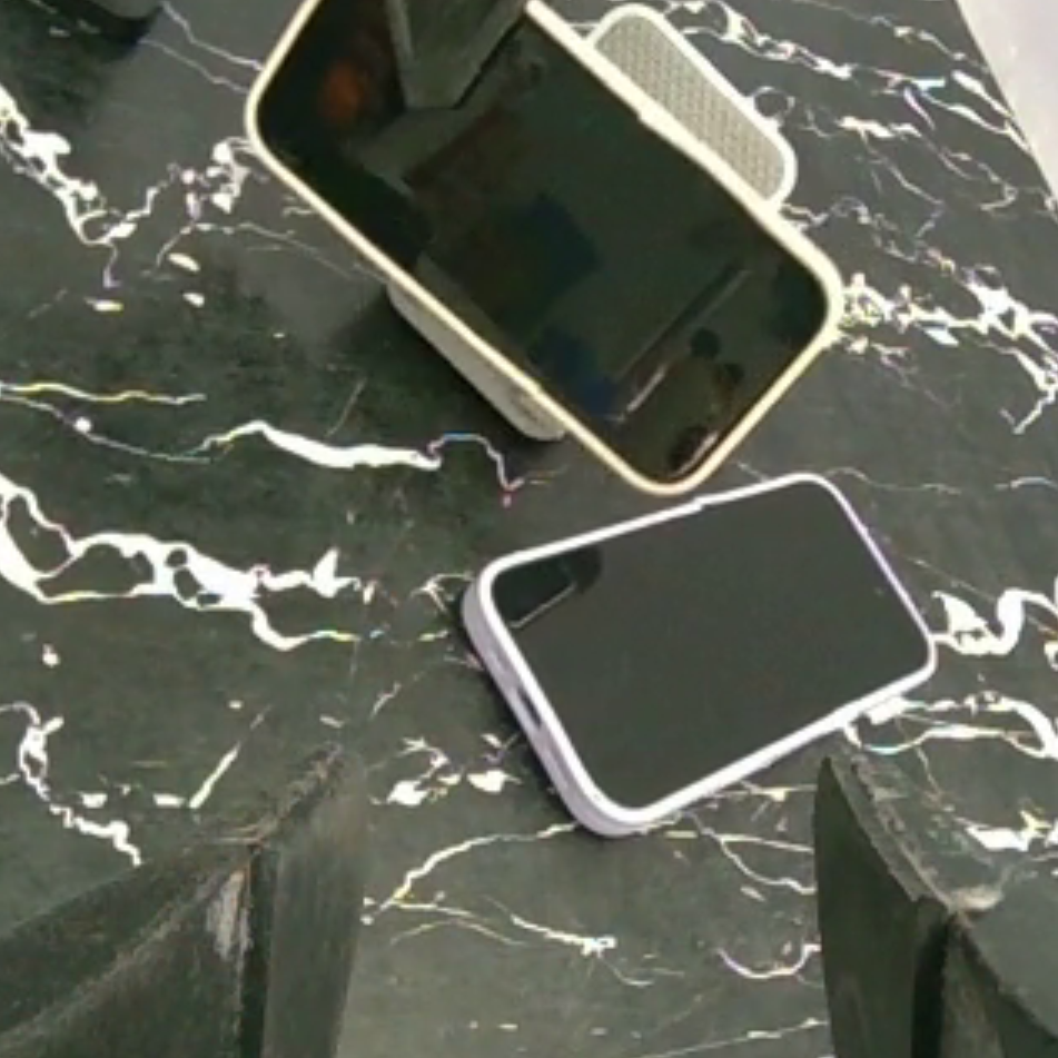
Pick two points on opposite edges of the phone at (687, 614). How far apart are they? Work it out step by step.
Real size: about 7.6 cm
Opposite edges: (639, 521), (767, 767)
Size in pixels = sqrt((767 - 639)^2 + (767 - 521)^2) = 277 px
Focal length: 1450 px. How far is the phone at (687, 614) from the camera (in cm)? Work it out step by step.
Depth = focal length * real size / size in pixels = 1450 * 7.6 / 277 = 39.8 cm
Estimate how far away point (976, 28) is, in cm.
76.5
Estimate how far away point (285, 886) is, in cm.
11.1
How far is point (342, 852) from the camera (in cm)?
13.3
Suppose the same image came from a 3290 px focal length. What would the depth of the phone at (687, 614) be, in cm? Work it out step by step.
Depth = focal length * real size / size in pixels = 3290 * 7.6 / 277 = 90.3 cm
